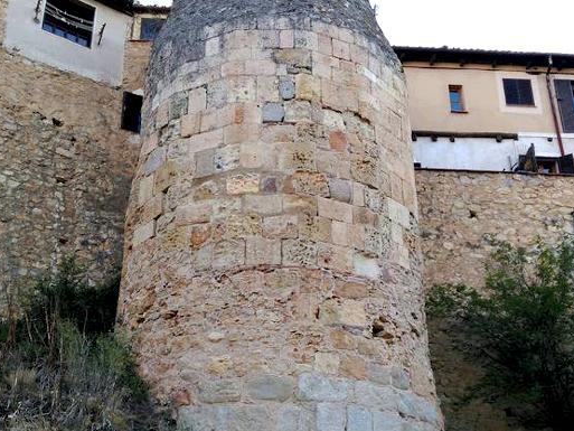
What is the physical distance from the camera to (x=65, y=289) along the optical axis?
912cm

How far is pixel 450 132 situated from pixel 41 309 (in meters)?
9.59

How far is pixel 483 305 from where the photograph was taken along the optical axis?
33.6 feet

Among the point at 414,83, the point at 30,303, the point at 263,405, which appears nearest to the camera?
the point at 263,405

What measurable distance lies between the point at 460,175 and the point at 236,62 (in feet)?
21.3

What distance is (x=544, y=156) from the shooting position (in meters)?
15.9

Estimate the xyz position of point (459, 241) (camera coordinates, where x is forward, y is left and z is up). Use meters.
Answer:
(11.74, -2.68, -0.40)

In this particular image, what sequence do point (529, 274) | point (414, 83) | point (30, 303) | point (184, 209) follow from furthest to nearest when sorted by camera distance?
1. point (414, 83)
2. point (529, 274)
3. point (30, 303)
4. point (184, 209)

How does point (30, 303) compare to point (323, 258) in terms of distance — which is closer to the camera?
point (323, 258)

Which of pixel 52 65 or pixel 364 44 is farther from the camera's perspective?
pixel 52 65

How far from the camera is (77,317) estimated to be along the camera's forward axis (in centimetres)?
863

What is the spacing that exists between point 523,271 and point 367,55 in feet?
17.4

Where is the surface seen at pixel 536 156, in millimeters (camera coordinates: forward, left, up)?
(15730, -5192, 1234)

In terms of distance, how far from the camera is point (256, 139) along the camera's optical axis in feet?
21.7

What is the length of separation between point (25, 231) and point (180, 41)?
4.45m

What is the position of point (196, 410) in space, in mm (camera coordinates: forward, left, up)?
(5657, 680, -1460)

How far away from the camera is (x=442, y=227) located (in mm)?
11810

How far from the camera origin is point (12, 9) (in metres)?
12.2

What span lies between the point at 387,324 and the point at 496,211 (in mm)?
6633

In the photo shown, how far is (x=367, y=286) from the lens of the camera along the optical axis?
6226 mm

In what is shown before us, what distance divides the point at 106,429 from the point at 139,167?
2.94 m

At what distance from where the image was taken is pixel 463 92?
53.7ft

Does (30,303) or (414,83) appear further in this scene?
(414,83)
